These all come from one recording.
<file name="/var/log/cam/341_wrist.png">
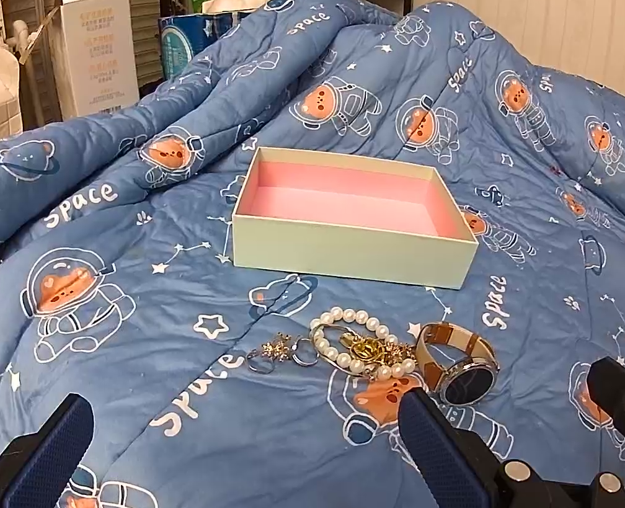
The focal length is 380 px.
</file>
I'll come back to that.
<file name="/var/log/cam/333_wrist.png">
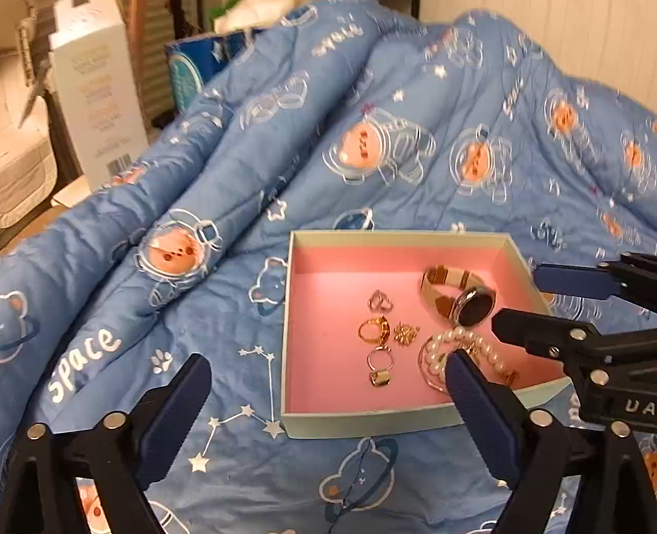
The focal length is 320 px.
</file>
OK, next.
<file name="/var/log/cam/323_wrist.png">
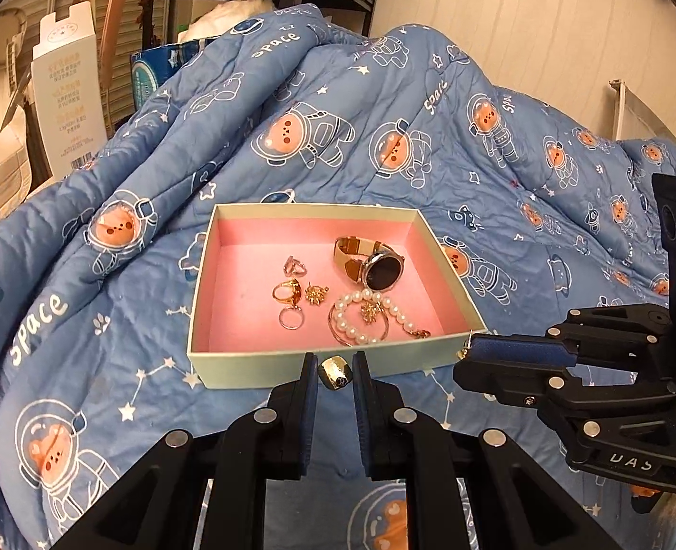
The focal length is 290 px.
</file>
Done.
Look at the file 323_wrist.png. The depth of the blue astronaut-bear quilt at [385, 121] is 12.8 in.
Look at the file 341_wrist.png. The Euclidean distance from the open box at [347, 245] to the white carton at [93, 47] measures 20.5 in.
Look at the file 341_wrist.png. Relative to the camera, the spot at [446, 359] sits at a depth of 9.8 in.
